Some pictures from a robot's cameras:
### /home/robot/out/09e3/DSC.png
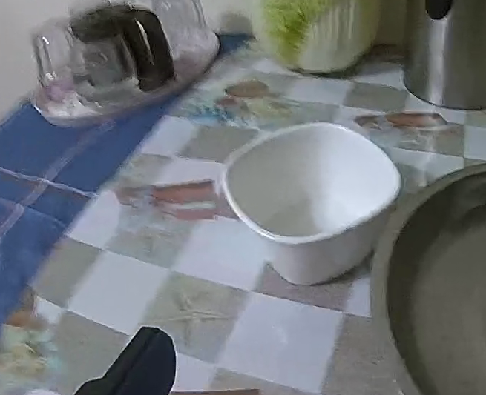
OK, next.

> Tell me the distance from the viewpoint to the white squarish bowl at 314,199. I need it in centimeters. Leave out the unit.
37.3
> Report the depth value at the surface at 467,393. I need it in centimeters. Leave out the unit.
20.0
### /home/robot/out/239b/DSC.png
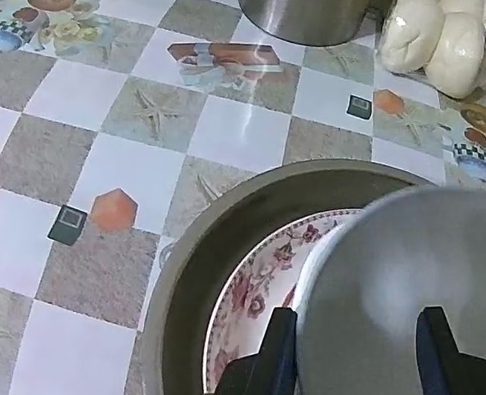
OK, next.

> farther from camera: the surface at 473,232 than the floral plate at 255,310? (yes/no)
No
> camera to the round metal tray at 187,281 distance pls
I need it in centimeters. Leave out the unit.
20.7
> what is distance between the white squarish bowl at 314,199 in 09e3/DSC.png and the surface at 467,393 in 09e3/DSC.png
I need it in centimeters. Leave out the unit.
20.7
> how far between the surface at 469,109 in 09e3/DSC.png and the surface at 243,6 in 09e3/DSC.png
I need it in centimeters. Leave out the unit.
36.7
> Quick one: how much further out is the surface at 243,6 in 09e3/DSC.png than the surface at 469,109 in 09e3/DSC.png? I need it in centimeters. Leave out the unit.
19.4
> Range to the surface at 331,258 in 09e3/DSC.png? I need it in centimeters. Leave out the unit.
28.0
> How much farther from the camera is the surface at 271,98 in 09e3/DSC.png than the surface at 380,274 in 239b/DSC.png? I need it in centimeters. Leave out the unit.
37.1
